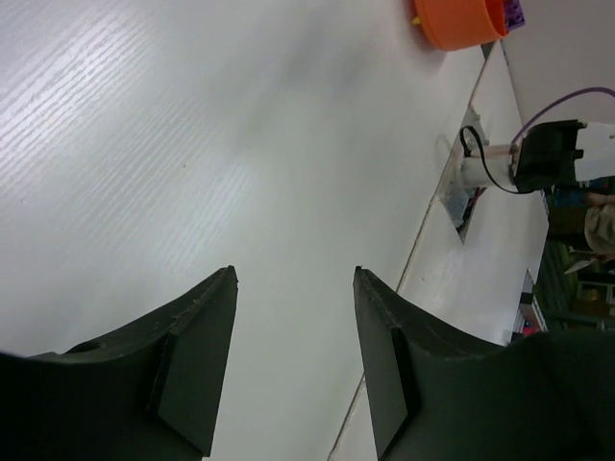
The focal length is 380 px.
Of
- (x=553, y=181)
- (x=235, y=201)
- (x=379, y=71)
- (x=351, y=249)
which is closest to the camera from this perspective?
(x=235, y=201)

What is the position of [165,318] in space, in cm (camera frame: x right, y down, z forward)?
(-3.6, 2.2, 9.3)

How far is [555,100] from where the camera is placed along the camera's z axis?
77.9 centimetres

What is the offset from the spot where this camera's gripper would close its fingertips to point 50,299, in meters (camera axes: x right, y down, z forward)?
(-0.145, 0.021, 0.067)

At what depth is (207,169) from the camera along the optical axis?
0.288 meters

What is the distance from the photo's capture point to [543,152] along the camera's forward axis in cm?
50.7

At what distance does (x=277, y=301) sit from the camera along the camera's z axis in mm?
344

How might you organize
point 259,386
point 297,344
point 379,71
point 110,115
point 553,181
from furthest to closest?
1. point 553,181
2. point 379,71
3. point 297,344
4. point 259,386
5. point 110,115

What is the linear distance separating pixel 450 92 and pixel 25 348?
24.05 inches

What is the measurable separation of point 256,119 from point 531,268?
0.915 meters

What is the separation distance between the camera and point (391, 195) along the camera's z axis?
1.566 feet

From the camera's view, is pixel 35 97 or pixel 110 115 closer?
pixel 35 97

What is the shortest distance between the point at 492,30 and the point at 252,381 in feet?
1.597

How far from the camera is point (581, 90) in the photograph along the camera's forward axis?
74.0 cm

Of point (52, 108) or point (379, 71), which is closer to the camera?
point (52, 108)

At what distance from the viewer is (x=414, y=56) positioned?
1.665 ft

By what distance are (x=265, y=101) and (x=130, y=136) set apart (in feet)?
0.407

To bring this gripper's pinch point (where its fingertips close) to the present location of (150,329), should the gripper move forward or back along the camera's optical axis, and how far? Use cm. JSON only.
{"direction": "back", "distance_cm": 6.3}

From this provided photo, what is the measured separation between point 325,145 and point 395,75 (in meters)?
0.170

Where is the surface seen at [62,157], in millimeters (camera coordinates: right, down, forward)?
(-145, -43, 219)

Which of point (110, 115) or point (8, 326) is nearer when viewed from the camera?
point (8, 326)

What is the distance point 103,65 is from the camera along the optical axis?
23.2 cm

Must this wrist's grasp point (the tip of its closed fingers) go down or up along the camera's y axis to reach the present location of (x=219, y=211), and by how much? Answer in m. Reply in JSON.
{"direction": "up", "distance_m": 0.034}

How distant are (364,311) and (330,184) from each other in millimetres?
275

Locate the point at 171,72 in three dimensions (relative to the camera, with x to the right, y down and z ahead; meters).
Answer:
(-0.099, -0.112, 0.264)

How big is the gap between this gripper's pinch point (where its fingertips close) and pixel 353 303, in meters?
0.290

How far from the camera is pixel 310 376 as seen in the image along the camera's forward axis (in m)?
0.380
